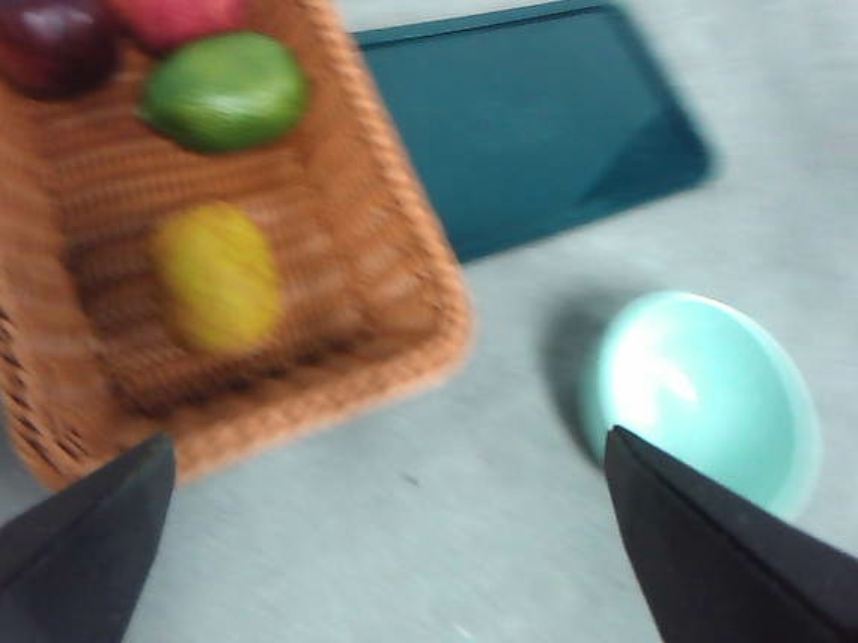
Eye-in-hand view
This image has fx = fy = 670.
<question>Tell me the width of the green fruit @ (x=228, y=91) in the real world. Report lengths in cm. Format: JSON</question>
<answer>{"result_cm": 5}</answer>
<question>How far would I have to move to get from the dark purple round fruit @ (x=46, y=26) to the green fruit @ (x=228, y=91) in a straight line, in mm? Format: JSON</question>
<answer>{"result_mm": 83}</answer>
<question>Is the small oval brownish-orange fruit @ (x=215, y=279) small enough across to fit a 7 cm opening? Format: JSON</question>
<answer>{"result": true}</answer>
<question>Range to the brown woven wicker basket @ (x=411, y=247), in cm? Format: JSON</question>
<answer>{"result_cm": 33}</answer>
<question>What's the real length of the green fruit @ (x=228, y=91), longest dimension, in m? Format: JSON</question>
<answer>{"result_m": 0.08}</answer>
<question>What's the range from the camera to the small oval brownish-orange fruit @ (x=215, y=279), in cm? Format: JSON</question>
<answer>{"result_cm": 29}</answer>
